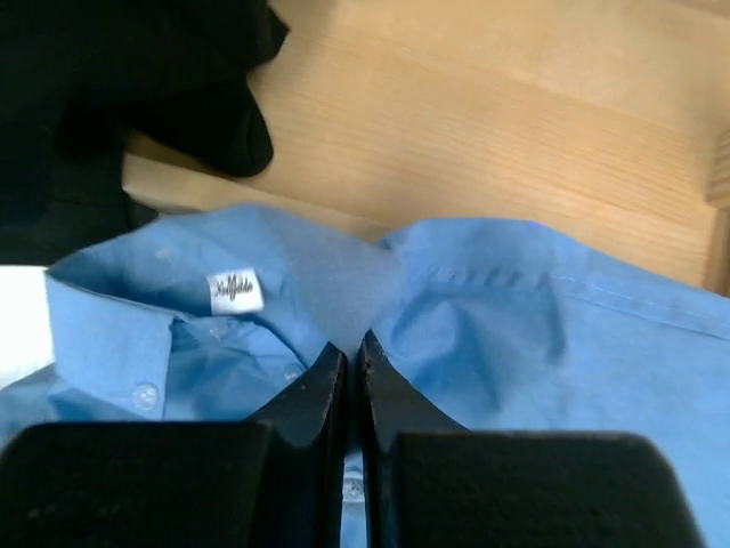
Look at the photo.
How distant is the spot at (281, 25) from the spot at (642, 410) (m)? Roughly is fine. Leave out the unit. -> 0.28
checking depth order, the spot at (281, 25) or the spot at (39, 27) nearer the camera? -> spot at (39, 27)
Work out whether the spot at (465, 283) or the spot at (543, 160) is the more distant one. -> spot at (543, 160)
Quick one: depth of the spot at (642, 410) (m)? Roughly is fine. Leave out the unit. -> 0.24
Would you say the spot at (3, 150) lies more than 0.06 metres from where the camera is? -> Yes
